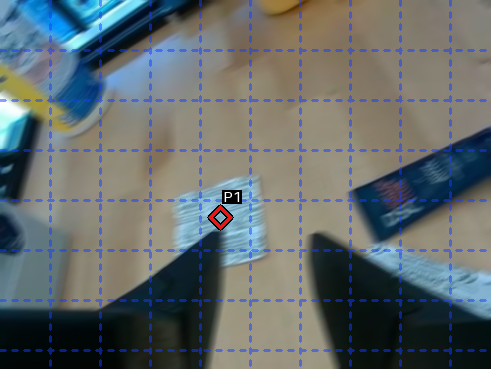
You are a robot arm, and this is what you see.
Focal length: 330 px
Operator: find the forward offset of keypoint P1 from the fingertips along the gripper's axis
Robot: Close to 186 millimetres.
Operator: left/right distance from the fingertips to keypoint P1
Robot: From here, 25 millimetres to the left.
